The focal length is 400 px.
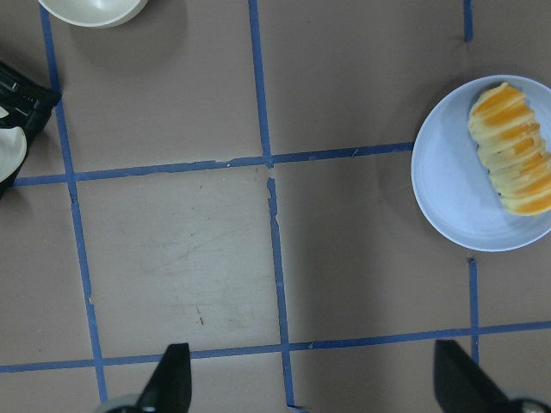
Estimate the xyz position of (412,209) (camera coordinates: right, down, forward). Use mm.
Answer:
(164, 2, 486)

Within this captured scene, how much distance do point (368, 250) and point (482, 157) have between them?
0.169m

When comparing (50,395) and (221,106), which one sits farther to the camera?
(50,395)

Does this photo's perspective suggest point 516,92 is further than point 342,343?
No

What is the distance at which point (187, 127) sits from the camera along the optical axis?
474mm

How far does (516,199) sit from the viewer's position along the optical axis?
1.462 ft

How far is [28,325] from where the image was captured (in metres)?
0.507

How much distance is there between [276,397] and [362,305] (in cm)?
16.5

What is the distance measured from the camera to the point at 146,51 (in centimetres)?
46.2

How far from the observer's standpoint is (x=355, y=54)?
461 mm

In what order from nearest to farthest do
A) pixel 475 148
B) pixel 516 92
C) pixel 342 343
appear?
pixel 516 92 → pixel 475 148 → pixel 342 343

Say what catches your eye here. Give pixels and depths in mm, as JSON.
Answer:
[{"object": "bread", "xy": [513, 149], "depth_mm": 428}]

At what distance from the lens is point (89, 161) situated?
479 mm

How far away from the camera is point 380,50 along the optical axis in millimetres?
461

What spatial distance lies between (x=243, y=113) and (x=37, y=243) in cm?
30.1

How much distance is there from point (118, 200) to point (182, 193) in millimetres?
78

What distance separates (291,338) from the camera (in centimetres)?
50.8

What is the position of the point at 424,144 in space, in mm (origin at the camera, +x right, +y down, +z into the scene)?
(172, -75, 466)
